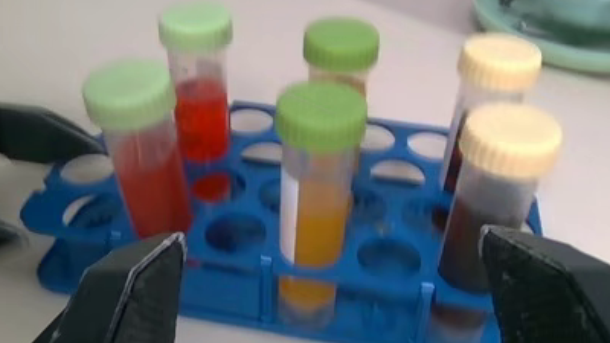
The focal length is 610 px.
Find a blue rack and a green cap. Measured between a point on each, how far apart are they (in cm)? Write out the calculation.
Blue rack: pixel (398, 307), depth ≈ 27.2 cm
Green cap: pixel (321, 116), depth ≈ 22.0 cm
Offset across the image ≈ 8.6 cm
Depth offset = 27.2 - 22.0 = 5.2 cm
Distance = sqrt(offset across the image^2 + depth offset^2) = sqrt(8.6^2 + 5.2^2) = 10.0 cm
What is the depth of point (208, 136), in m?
0.31
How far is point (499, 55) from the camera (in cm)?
25.9
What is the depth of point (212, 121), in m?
0.31
